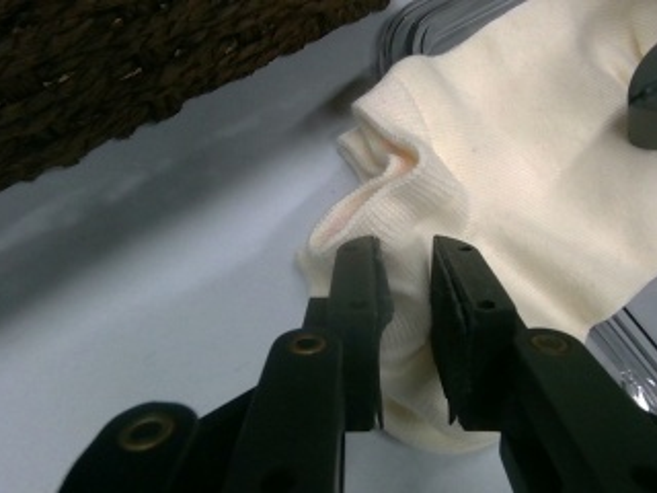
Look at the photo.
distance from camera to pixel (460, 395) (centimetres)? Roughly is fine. 7 centimetres
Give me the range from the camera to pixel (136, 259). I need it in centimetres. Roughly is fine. 11 centimetres
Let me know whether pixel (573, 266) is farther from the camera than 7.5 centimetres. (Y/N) Y
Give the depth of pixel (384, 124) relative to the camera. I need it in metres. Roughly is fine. 0.10 metres
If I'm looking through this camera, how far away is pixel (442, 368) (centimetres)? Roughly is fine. 8 centimetres
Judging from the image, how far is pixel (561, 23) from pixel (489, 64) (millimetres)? 24 millimetres
